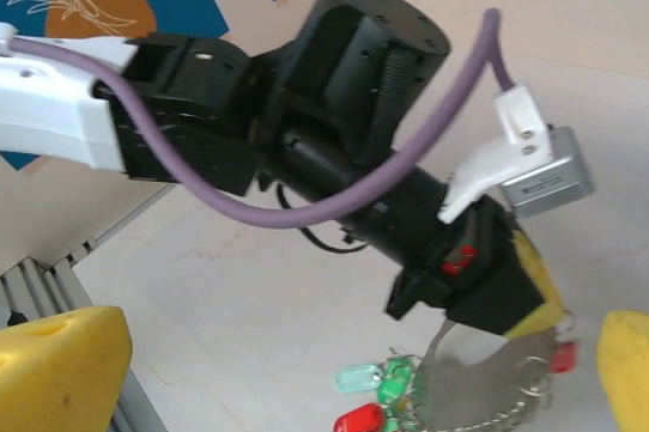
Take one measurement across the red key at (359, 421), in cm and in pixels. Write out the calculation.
True size ≈ 4.8 cm
Endpoints: (332, 431), (382, 413)
Size in the image = sqrt((382 - 332)^2 + (431 - 413)^2) = 53 px
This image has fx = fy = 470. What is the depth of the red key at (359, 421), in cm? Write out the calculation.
Depth = focal length * true size / size in the image = 470 * 4.8 / 53 = 42.6 cm
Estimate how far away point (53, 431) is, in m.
0.074
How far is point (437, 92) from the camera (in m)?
0.751
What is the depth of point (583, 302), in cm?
43.8
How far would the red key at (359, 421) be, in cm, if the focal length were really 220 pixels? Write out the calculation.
Depth = focal length * true size / size in the image = 220 * 4.8 / 53 = 19.9 cm
